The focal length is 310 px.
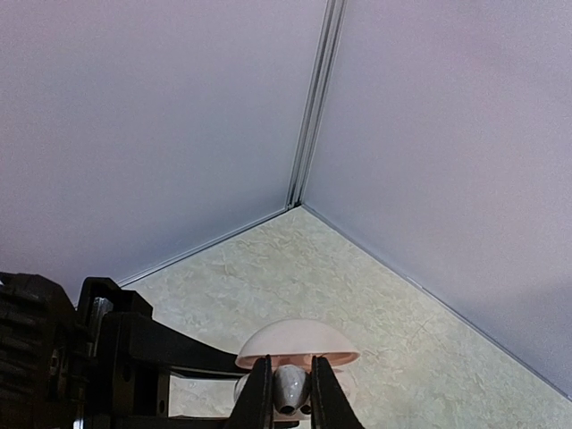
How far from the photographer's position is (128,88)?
377 mm

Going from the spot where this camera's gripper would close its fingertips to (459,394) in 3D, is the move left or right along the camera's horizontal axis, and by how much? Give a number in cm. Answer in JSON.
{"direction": "right", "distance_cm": 30.6}

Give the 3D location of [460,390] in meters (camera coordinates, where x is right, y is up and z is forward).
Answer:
(0.313, -0.319, 0.424)

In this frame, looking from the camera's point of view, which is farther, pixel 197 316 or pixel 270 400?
pixel 197 316

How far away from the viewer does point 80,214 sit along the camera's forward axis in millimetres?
414

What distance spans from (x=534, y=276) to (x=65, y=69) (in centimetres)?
83.0

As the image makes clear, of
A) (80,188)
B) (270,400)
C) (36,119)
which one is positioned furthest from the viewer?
(80,188)

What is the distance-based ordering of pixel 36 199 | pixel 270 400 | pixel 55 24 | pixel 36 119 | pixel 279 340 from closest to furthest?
pixel 270 400
pixel 279 340
pixel 55 24
pixel 36 119
pixel 36 199

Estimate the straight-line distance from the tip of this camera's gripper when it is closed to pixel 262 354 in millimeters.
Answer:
13

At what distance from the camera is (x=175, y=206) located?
56.4cm

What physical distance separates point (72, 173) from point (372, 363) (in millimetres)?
568

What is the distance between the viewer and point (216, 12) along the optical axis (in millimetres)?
405

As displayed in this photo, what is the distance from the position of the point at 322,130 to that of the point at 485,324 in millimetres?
588

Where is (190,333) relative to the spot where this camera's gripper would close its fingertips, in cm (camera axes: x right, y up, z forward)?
(-15.9, -14.6, 36.5)

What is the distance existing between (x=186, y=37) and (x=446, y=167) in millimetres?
506

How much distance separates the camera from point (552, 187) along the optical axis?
379 mm

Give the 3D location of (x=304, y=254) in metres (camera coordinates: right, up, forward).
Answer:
(0.037, -0.090, 0.661)

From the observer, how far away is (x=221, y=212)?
67.0cm

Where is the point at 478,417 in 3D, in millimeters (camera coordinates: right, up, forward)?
(335, -358, 376)

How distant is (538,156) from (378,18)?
399 mm

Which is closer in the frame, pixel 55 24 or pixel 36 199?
pixel 55 24

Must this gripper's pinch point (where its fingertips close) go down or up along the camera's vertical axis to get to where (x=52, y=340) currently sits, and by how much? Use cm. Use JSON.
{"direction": "up", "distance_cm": 2.5}

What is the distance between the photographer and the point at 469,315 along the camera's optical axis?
562 millimetres

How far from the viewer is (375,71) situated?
55.9cm

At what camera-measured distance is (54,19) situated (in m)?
0.24

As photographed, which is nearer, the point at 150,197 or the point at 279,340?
the point at 279,340

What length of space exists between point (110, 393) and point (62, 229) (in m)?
0.42
